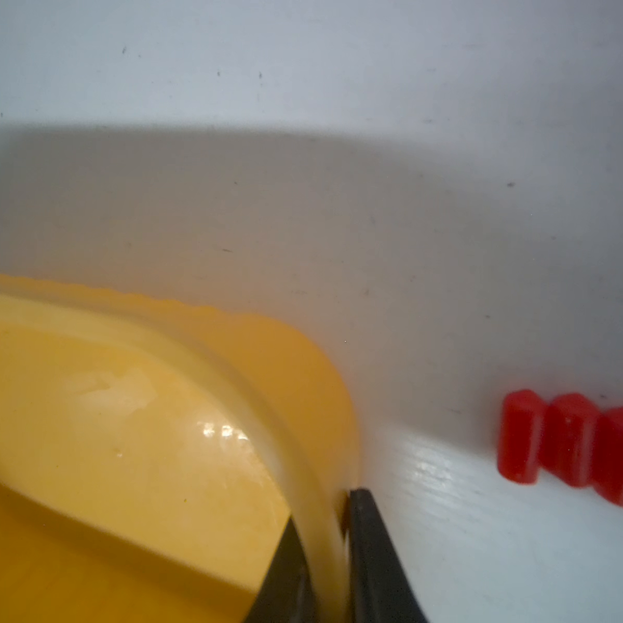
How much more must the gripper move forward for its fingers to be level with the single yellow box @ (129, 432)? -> 5.9 cm
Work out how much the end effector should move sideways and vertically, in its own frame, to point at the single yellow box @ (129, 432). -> left by 9.3 cm and down by 3.3 cm
